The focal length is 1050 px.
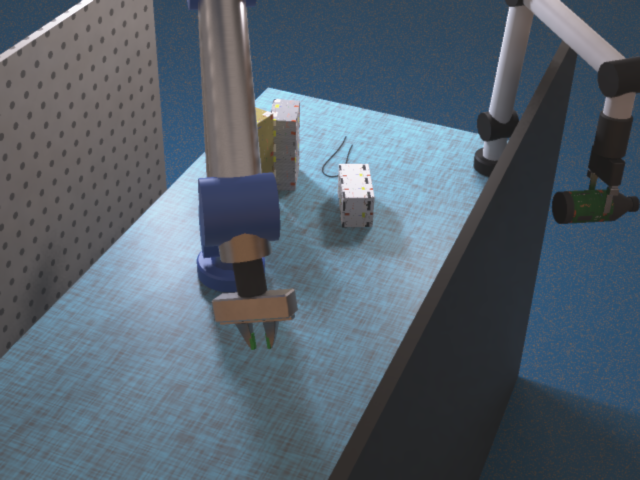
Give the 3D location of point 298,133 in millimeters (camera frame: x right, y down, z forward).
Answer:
(-46, -228, 2241)

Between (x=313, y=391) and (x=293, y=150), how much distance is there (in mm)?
621

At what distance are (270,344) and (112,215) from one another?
50.69 inches

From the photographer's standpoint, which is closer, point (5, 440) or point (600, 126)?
point (5, 440)

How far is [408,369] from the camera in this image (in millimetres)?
1369

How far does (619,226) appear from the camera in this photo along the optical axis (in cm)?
343.5

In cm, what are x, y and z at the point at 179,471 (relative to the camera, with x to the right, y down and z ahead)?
(-21.7, 35.7, 161.3)

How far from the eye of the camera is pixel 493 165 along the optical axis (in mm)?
2298

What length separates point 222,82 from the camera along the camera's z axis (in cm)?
156.4

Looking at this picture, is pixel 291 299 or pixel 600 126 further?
pixel 600 126

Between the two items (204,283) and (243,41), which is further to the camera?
(204,283)

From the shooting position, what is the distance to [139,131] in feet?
9.008

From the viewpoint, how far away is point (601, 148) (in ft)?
6.237

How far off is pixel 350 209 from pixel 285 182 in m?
0.191

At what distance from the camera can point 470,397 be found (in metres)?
2.021

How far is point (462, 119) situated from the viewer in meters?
3.989

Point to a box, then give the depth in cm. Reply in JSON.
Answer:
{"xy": [286, 142], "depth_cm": 218.5}

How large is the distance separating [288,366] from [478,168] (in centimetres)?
75.5
